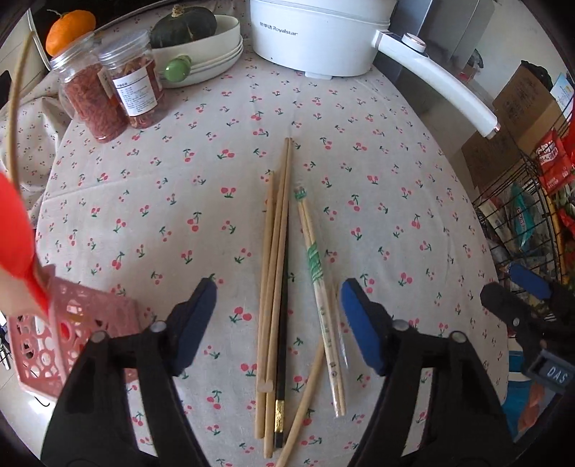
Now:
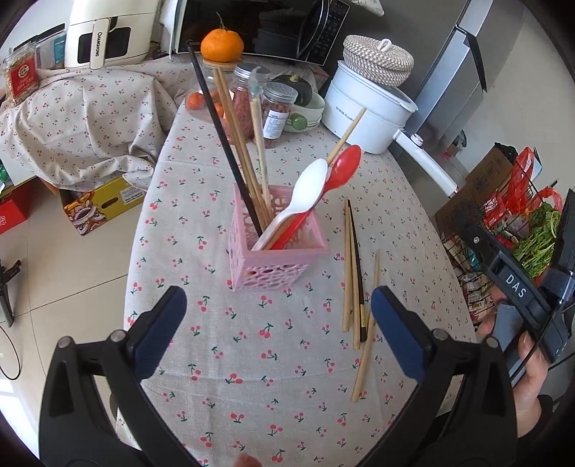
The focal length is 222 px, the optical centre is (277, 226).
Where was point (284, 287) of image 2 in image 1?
hidden
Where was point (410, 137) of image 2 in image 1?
[402, 39]
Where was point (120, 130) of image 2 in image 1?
[42, 160]
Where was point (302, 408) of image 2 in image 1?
out of view
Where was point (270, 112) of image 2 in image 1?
[116, 82]
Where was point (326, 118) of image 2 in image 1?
[255, 42]
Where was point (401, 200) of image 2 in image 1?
[404, 149]
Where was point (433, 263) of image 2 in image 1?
[462, 268]
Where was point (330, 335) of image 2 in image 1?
[222, 436]
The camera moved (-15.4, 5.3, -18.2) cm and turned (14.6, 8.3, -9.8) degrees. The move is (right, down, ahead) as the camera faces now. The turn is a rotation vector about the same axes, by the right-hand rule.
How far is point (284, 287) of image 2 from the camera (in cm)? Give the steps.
Same point in image 1: hidden, so can't triangulate
Depth by eye ≈ 26.2 cm
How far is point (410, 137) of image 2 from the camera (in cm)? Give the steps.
Same point in image 1: (402, 39)
Lens distortion: too large to triangulate
Depth by eye ≈ 44.0 cm
